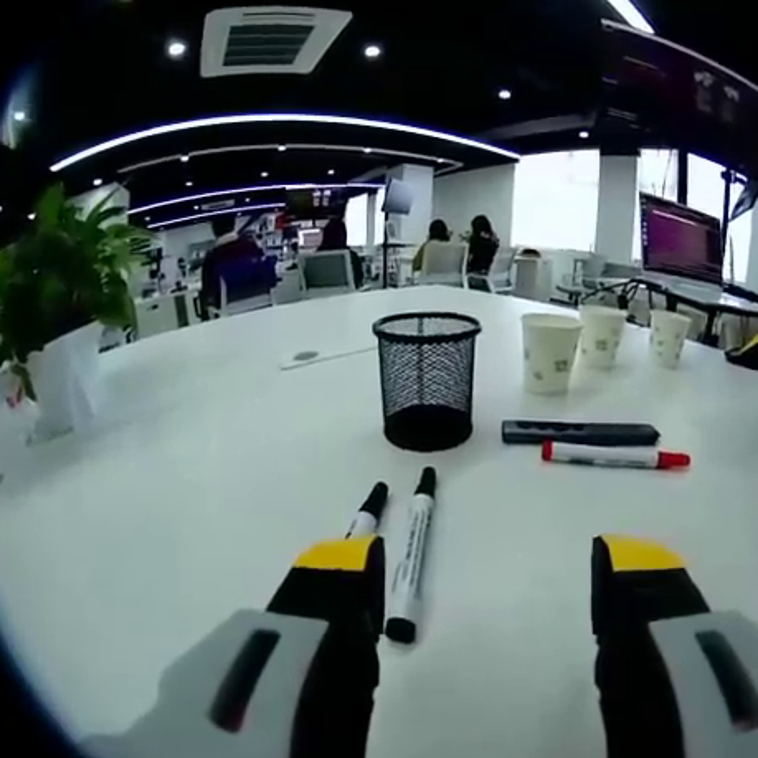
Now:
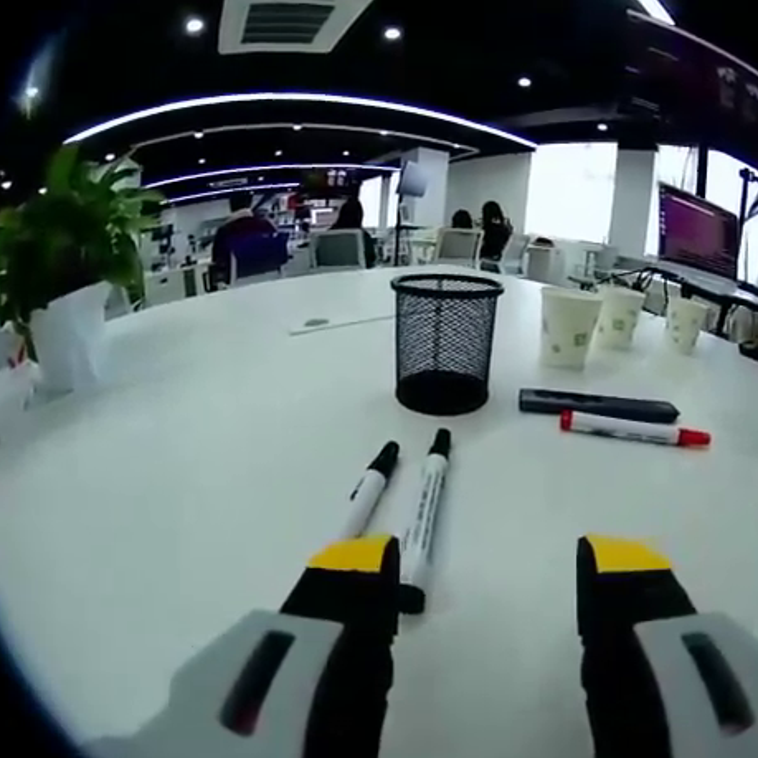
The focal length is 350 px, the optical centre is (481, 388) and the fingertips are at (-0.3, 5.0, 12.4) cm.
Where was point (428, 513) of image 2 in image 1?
[415, 552]
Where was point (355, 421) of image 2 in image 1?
[345, 457]
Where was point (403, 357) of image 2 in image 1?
[389, 396]
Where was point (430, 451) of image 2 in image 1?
[416, 491]
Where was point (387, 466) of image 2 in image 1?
[377, 507]
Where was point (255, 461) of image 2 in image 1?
[254, 503]
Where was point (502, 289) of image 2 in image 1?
[480, 327]
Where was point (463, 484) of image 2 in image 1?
[449, 521]
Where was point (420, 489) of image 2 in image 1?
[407, 529]
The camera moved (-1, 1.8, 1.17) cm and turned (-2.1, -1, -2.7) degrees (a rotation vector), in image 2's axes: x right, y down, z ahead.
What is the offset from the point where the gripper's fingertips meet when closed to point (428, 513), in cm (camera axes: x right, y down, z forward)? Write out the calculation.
Same point in image 1: (415, 552)
Lens distortion: too large to triangulate
Depth by eye ≈ 16.7 cm
Right of the camera ≈ -2.7 cm
Down from the camera ≈ 6.3 cm
Offset = (right, down, depth) - fingertips = (-2.7, 6.3, 16.7) - (-0.3, 5.0, 12.4) = (-2.4, 1.3, 4.3) cm
Is that point where the fingertips would close? no
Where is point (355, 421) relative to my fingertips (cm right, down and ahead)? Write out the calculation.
Same point in image 1: (345, 457)
Lens distortion: too large to triangulate
Depth by eye ≈ 25.5 cm
Right of the camera ≈ -9.6 cm
Down from the camera ≈ 2.6 cm
Offset = (right, down, depth) - fingertips = (-9.6, 2.6, 25.5) - (-0.3, 5.0, 12.4) = (-9.3, -2.4, 13.1) cm
Is that point where the fingertips would close? no
